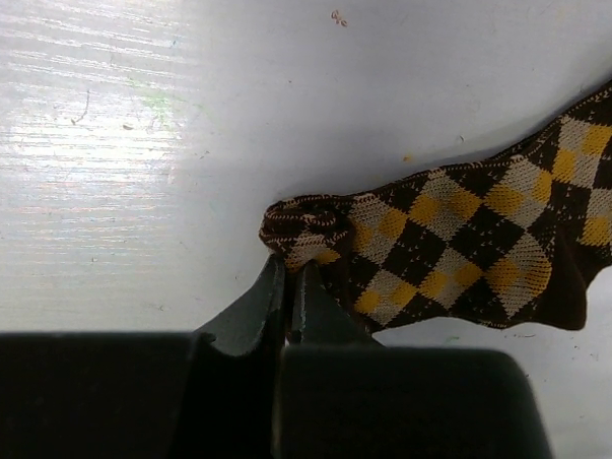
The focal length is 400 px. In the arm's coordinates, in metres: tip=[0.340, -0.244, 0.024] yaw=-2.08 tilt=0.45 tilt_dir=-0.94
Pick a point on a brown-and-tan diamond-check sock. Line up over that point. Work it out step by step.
Brown-and-tan diamond-check sock: at (499, 241)
Where the gripper would land: (290, 242)
Error right in the picture ≈ 0.086 m
Error up in the picture ≈ 0.000 m
Picture right, in the arm's axes = (cos(yaw), sin(yaw)) = (cos(-2.08), sin(-2.08)) = (-0.487, -0.873)
Picture up, in the arm's axes = (-sin(yaw), cos(yaw)) = (0.873, -0.487)
Move = error right · picture right + error up · picture up = 0.086 · (-0.487, -0.873) + 0.000 · (0.873, -0.487) = (-0.042, -0.075) m
New position = tip + move = (0.340, -0.244) + (-0.042, -0.075) = (0.298, -0.319) m
Length of the move = √((-0.042)² + (-0.075)²) = 0.086 m
Lined up before moving (within 0.02 m)? 0.086 ≥ 0.02, so no
